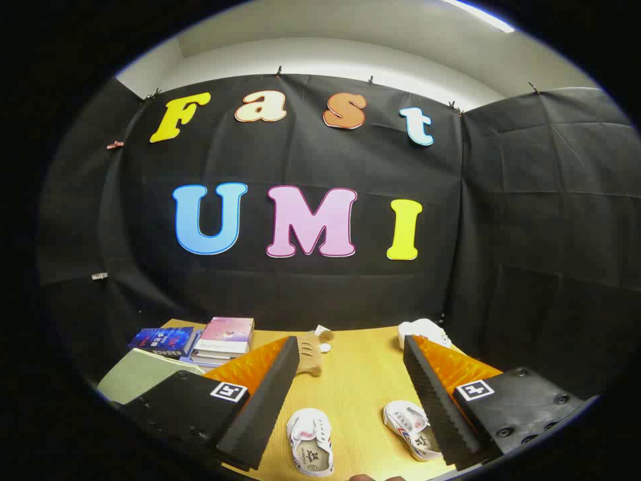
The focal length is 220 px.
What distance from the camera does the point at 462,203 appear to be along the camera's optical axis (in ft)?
3.18

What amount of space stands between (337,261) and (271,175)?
1.544ft

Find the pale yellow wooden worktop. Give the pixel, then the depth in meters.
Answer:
(357, 373), 0.512 meters

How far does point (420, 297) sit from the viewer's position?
95.0cm

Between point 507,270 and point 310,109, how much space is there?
3.935ft

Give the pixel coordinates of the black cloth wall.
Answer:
(558, 234)

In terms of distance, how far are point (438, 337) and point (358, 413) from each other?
0.35 m

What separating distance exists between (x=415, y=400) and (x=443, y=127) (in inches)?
54.20

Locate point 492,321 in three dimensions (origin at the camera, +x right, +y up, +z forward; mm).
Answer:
(793, -437, 727)

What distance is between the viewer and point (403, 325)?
619 millimetres

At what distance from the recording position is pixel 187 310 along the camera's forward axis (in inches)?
31.73

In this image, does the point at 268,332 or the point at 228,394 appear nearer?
the point at 228,394

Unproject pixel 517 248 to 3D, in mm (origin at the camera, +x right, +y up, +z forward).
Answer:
(846, -31, 669)

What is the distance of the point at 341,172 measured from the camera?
84.7 cm

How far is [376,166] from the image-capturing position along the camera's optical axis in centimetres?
87.1

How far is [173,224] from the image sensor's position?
2.490 ft

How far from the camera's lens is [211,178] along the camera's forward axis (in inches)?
30.15

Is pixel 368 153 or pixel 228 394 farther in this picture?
pixel 368 153

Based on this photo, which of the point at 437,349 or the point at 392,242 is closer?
the point at 437,349
